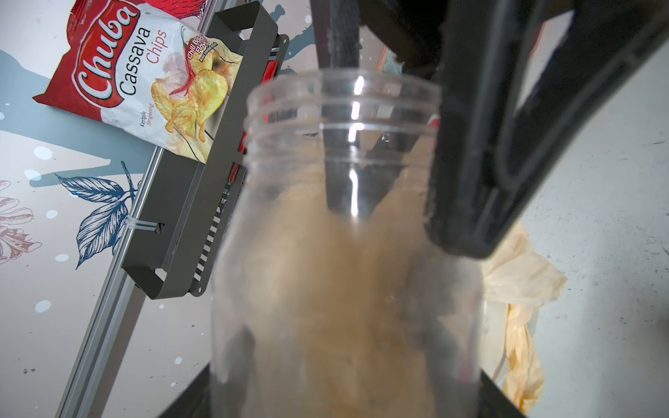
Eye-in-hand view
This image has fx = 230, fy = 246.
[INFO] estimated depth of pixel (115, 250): 39 cm.
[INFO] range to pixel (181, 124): 34 cm.
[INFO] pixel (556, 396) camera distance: 28 cm.
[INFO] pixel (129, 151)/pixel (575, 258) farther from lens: Pixel (129, 151).
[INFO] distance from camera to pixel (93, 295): 38 cm.
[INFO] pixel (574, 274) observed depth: 30 cm.
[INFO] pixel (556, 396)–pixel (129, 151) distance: 68 cm.
